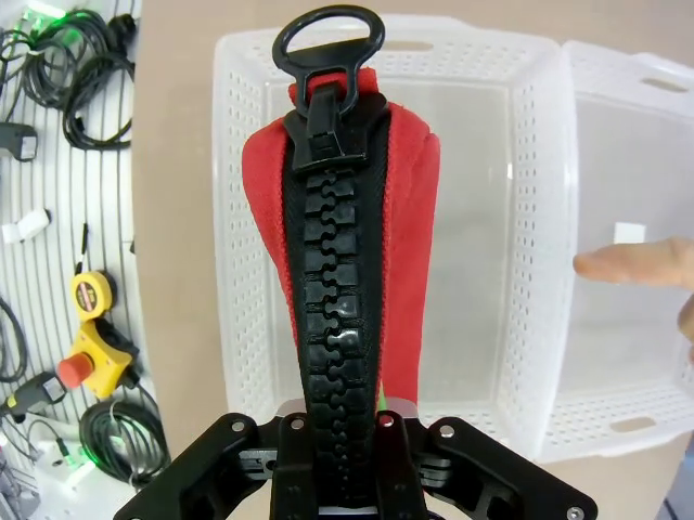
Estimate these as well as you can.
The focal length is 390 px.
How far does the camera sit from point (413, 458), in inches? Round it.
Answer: Approximately 4 in
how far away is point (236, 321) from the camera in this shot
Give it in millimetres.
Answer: Approximately 248 mm
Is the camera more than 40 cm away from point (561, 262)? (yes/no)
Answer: No
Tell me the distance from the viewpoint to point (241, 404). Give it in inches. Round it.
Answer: Approximately 10 in
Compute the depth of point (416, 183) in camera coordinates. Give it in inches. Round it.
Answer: Approximately 5 in
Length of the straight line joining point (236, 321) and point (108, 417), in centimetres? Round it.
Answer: Approximately 40 cm
